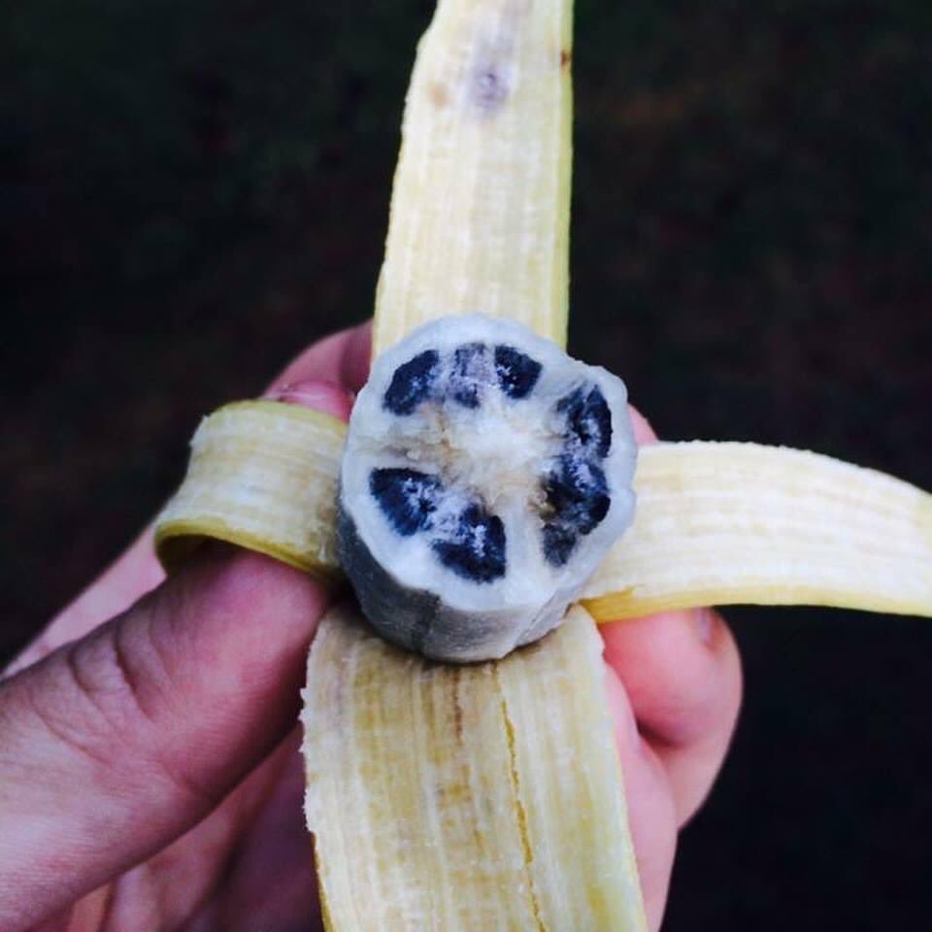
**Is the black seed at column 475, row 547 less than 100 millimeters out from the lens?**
No.

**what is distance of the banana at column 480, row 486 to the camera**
Somewhere near 181 millimeters.

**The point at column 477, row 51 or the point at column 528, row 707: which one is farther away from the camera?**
Probably the point at column 477, row 51.

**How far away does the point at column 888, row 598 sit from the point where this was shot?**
Somewhere near 203 millimeters.

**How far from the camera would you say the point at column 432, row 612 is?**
183 millimeters from the camera.

